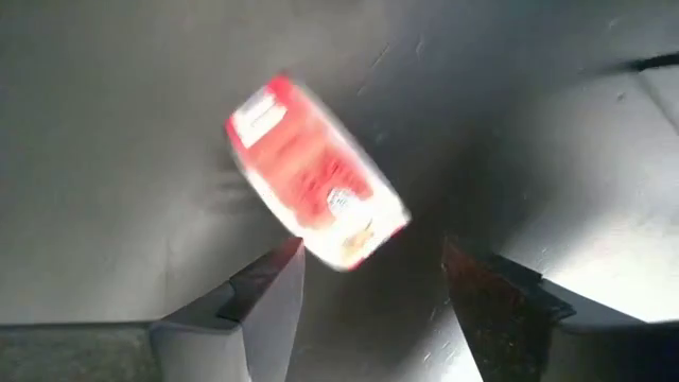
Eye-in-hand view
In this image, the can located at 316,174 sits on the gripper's left.
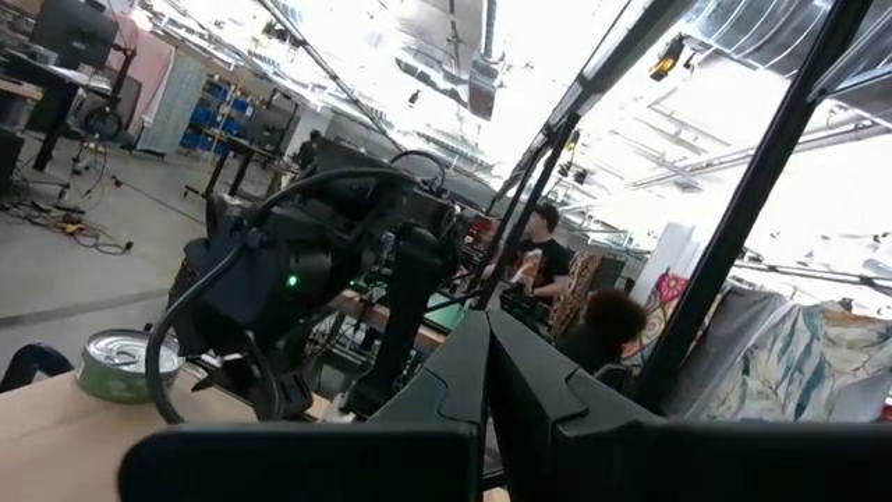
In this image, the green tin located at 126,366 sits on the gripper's left.
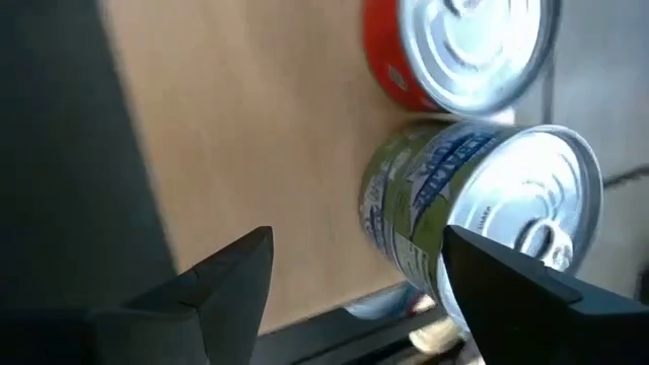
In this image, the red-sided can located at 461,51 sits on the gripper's right.
